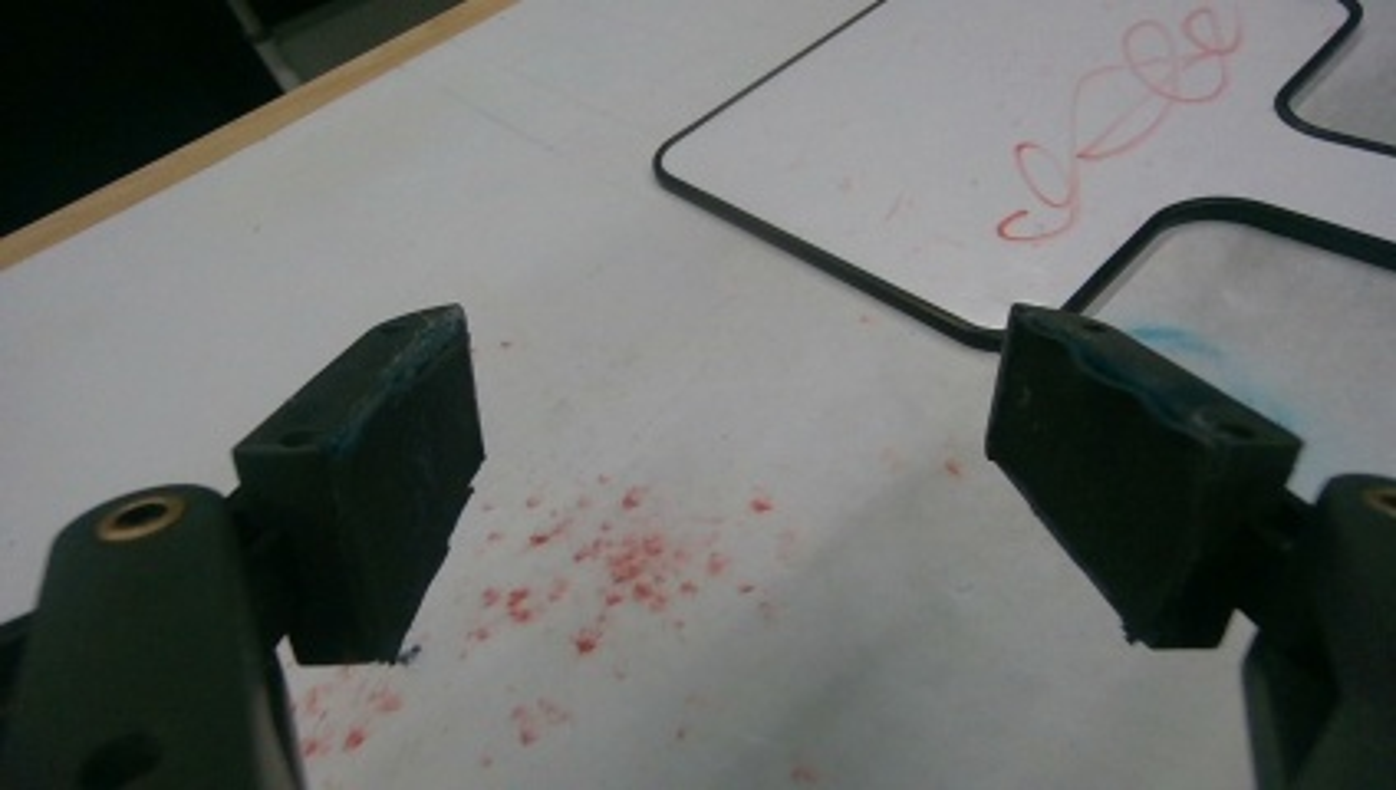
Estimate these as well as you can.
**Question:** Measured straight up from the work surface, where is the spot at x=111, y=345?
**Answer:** approximately 0.000 m

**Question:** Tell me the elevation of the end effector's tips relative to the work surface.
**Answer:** approximately 0.070 m

